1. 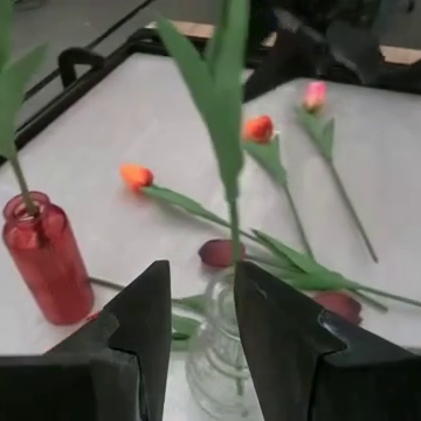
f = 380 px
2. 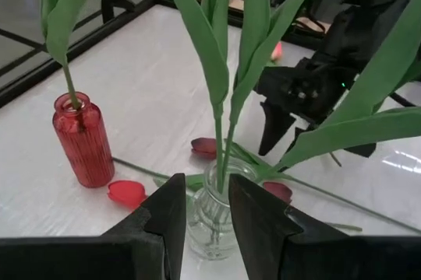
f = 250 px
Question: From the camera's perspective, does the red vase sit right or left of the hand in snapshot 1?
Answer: left

